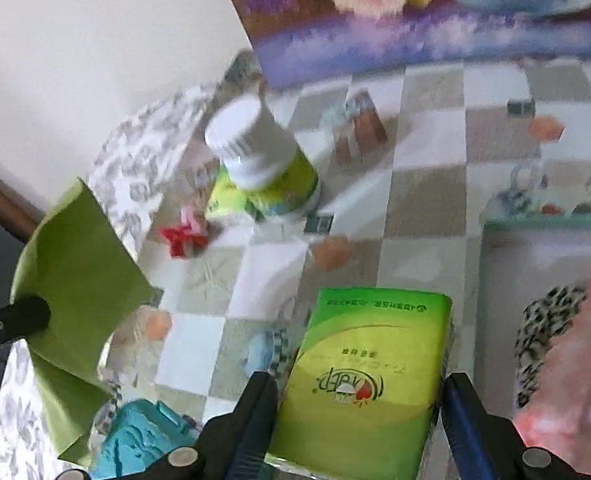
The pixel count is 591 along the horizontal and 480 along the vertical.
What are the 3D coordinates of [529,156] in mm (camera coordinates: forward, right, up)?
(267, 178, 69)

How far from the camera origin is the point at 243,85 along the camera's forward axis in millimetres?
503

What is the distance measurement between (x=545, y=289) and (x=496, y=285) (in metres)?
0.033

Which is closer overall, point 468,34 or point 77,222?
point 77,222

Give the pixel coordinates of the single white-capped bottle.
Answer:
(265,173)

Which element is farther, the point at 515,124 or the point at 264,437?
the point at 515,124

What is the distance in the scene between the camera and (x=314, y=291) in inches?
11.70

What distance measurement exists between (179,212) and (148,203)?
0.092m

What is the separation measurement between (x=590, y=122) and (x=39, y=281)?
414 mm

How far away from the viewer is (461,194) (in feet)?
0.918

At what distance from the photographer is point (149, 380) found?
0.324m

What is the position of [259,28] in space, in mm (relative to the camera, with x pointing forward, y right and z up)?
(415, -49, 244)

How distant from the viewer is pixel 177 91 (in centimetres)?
63.2

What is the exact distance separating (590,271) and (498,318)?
0.070 meters

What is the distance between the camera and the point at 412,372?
0.097 metres

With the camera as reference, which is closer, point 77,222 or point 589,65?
point 77,222

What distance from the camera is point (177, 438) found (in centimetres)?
18.6

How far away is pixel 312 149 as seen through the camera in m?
0.383
